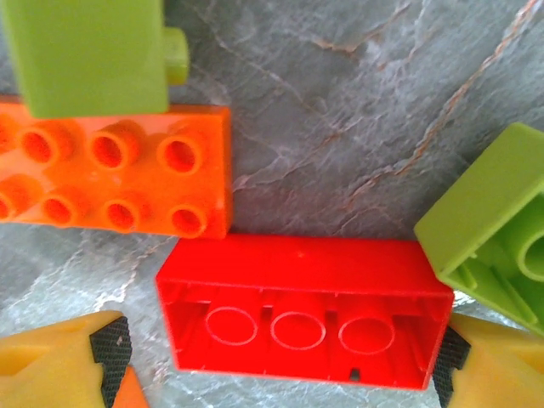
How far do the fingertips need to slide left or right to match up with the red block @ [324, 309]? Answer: 0.4 in to the right
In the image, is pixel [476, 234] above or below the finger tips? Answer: Above
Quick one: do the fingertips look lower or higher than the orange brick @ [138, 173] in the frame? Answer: Lower
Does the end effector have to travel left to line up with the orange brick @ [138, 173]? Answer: Yes
